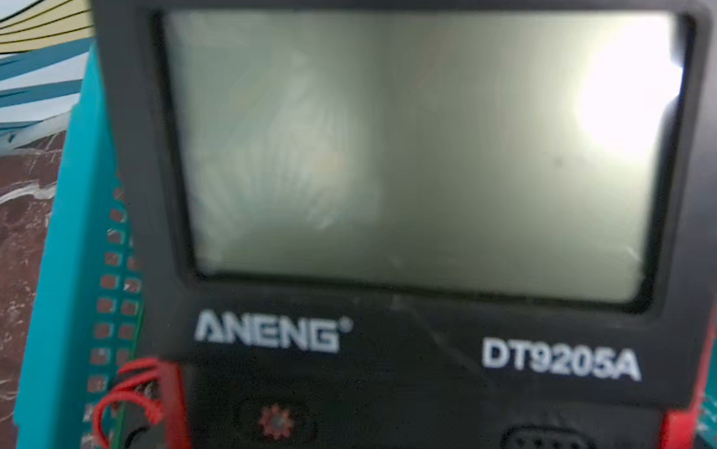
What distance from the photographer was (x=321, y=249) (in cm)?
6.2

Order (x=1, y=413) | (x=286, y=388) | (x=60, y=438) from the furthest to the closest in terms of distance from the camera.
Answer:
(x=1, y=413)
(x=60, y=438)
(x=286, y=388)

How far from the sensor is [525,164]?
52mm

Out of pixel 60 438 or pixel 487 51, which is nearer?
pixel 487 51

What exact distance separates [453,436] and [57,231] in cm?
22.1

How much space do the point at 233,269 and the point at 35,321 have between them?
0.628ft

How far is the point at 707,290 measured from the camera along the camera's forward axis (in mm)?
51

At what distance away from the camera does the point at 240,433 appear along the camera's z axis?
0.07 metres

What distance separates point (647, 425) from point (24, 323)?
1.233ft

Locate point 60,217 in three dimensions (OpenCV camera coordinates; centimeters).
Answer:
(-13.8, -0.5, 22.6)

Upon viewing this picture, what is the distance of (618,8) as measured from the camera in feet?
0.14

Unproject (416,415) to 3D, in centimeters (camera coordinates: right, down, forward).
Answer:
(0.9, 2.5, 6.6)

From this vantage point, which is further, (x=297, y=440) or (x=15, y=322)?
(x=15, y=322)

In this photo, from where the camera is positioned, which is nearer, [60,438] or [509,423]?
[509,423]

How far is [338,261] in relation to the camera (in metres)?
0.06

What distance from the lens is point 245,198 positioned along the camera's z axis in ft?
0.20

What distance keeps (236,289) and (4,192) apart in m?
0.39

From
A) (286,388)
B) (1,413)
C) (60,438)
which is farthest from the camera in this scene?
(1,413)

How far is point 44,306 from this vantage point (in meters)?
0.21

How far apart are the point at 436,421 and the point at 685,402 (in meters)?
0.03

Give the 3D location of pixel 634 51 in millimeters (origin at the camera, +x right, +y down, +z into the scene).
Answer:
(31, -18, 44)

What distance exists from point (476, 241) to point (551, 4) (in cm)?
2.8

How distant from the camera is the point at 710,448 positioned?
0.236 feet
